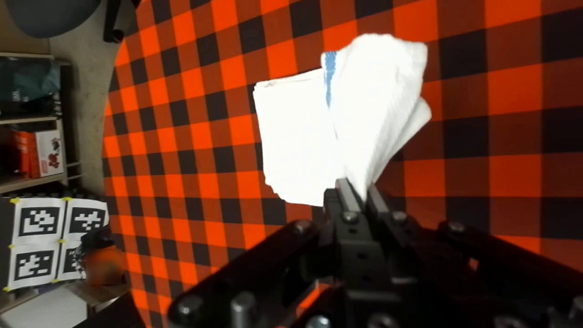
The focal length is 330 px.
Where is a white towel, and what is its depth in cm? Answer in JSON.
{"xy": [343, 112], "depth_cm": 16.8}
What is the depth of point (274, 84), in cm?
43.6
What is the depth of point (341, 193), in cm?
15.5
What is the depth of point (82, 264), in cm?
167.3
